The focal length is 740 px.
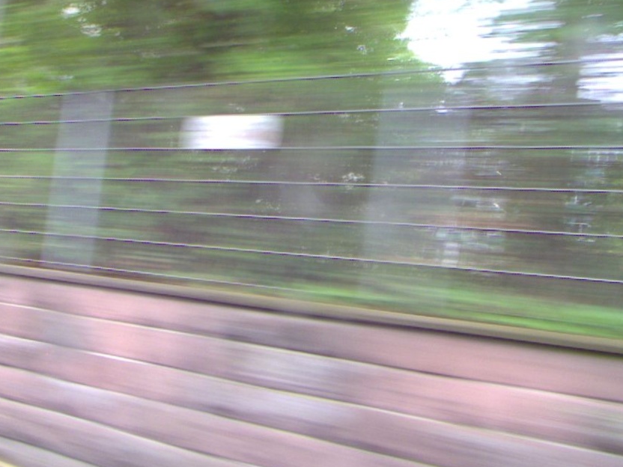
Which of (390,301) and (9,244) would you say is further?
(9,244)

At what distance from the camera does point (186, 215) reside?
526 centimetres

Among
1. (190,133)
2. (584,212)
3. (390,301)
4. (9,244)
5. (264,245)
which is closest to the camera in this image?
(390,301)

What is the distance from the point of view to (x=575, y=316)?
3.55 m

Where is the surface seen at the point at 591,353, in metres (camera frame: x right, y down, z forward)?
(1.27, 0.53, 3.46)

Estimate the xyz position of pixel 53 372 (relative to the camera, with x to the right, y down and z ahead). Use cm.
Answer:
(-178, 92, 490)

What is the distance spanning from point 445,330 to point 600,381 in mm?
738

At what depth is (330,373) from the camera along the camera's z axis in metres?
3.98

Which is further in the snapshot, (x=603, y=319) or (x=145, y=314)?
(x=145, y=314)

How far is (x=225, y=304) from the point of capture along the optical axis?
14.2ft

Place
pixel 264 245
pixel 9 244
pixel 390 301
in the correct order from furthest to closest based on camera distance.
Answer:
pixel 9 244 > pixel 264 245 > pixel 390 301

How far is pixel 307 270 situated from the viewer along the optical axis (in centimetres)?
452

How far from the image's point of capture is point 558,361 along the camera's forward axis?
350 centimetres

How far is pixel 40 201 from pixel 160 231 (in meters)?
1.41

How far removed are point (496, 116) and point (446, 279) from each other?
0.86 metres

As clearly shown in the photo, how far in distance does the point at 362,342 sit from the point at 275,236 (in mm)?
1037

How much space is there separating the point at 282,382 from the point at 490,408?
1.16 meters

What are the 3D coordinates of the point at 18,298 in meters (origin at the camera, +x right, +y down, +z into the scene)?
(-2.14, 0.45, 5.21)

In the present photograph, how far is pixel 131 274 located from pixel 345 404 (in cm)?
169

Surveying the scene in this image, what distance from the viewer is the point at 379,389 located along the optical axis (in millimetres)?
3818

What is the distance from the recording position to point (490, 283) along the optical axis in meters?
3.89

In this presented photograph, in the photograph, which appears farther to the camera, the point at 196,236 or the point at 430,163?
the point at 196,236

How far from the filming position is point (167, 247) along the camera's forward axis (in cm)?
478
